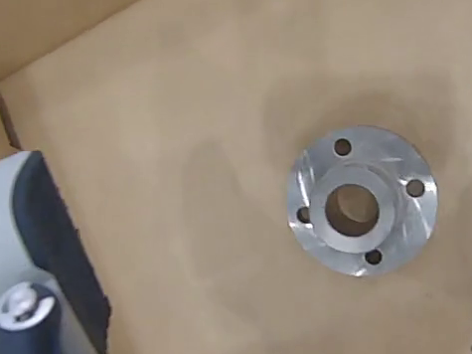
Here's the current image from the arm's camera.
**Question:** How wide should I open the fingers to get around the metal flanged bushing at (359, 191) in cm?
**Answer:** around 5.4cm

